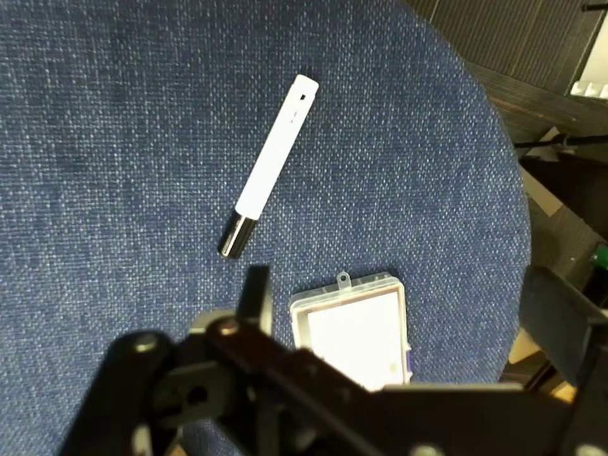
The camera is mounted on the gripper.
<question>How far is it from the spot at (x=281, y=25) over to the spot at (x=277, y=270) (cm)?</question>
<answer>Around 18.0 centimeters, point to point.</answer>
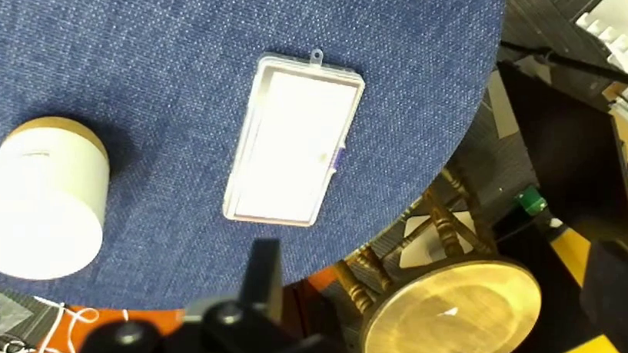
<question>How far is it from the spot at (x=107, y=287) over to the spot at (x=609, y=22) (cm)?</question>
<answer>Around 135.5 centimeters, point to point.</answer>
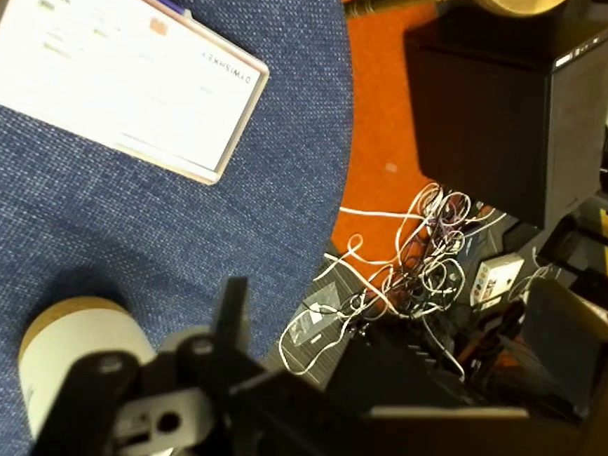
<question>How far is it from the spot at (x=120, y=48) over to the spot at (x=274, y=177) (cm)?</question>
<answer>Around 16.1 centimeters, point to point.</answer>
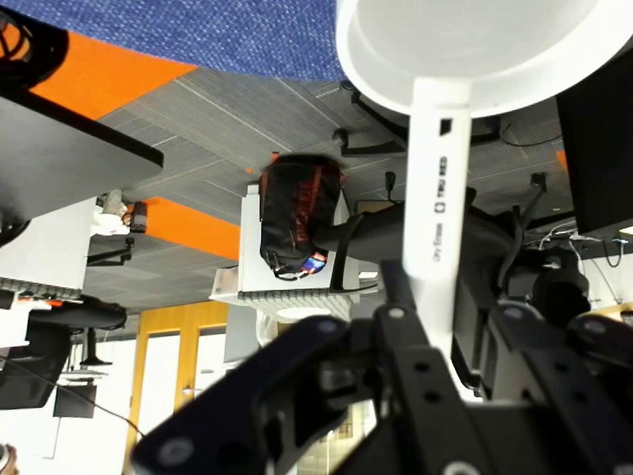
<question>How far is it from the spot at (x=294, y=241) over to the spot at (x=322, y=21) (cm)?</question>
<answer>Around 183.9 centimeters, point to point.</answer>
